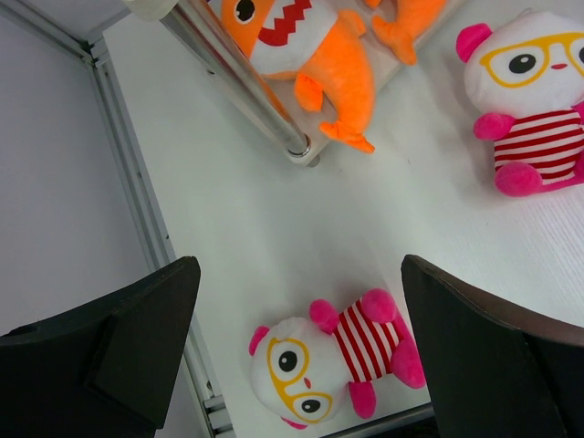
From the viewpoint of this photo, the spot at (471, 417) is 89mm away.
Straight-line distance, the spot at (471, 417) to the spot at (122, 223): 565mm.
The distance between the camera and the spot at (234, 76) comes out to 239mm.
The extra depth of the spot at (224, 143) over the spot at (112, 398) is 433mm.
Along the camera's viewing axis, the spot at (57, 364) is 65mm out.
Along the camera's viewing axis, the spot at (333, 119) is 403mm out.
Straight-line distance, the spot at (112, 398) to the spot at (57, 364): 24mm.
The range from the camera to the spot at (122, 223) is 555mm.
